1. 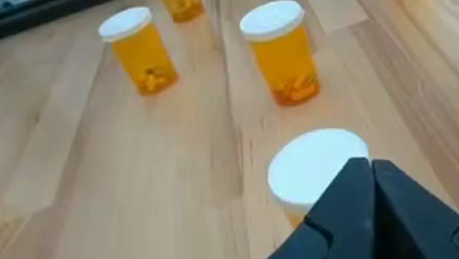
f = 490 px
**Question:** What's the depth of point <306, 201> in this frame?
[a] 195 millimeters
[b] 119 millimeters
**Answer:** [a]

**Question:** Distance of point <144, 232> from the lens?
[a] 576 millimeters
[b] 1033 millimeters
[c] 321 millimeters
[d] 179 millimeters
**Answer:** [c]

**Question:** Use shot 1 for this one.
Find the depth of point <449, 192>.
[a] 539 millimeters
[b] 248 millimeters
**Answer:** [b]

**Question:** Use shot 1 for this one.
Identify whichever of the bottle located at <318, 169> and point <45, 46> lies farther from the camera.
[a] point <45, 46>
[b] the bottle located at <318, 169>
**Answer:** [a]

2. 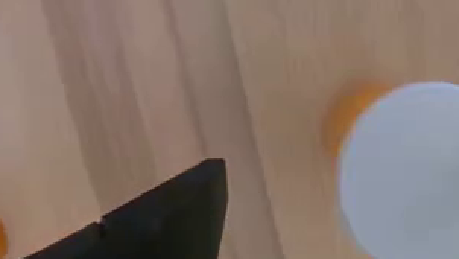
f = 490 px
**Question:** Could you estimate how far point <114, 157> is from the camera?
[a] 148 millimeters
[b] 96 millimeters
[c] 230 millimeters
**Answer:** [c]

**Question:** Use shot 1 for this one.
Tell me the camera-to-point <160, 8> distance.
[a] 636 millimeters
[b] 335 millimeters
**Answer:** [a]

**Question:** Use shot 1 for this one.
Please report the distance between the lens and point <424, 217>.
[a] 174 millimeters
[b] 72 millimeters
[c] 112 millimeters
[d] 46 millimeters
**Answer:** [b]

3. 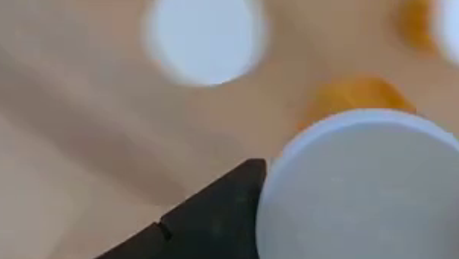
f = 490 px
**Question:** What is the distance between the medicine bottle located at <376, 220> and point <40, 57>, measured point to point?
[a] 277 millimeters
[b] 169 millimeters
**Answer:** [a]

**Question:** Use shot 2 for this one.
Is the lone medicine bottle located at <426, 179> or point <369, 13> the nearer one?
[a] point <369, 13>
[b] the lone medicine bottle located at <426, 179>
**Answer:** [b]

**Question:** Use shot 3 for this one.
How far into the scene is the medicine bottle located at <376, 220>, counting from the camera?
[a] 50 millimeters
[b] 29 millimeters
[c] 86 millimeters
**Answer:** [c]

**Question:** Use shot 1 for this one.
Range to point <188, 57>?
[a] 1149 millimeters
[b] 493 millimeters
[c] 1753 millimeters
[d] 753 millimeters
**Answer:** [b]

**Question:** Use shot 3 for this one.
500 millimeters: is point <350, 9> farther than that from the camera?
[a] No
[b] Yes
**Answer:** [a]

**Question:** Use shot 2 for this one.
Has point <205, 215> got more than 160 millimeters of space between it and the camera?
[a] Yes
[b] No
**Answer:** [b]

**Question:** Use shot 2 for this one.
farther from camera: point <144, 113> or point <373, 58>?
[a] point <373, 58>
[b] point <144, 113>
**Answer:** [b]

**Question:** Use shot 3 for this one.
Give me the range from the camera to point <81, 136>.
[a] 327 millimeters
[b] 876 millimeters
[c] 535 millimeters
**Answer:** [a]

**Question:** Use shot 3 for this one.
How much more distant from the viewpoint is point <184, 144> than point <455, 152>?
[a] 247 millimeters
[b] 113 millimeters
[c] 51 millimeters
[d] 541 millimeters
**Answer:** [a]

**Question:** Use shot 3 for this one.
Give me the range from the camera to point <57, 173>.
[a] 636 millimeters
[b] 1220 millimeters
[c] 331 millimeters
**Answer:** [c]

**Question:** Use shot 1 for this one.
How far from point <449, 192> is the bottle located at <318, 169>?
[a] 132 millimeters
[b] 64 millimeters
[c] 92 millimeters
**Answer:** [c]

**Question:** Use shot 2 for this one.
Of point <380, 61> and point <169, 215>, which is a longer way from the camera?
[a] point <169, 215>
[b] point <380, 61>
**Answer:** [b]

